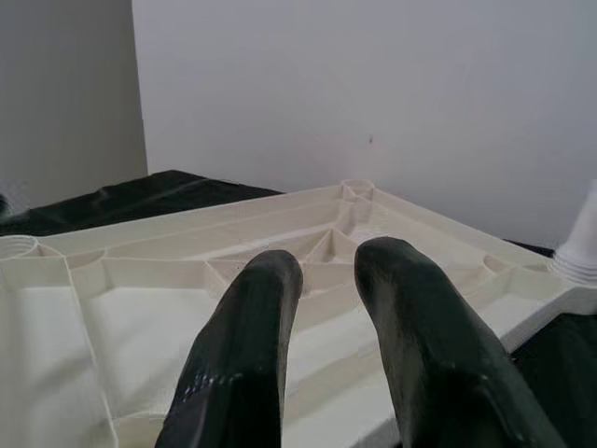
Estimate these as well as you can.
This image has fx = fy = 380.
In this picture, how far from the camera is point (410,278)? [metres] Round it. around 0.07 m
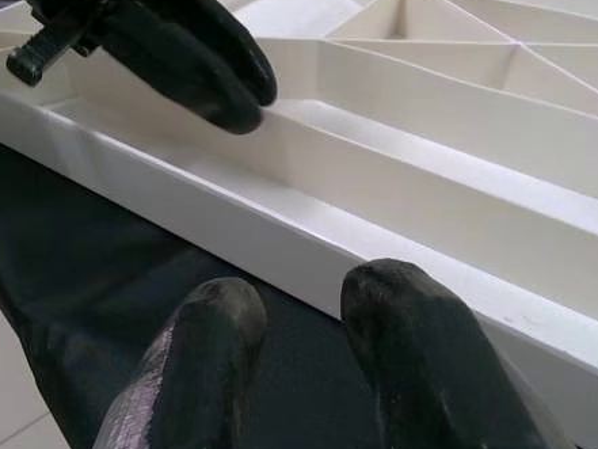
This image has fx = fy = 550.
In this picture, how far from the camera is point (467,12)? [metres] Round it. around 0.28 m
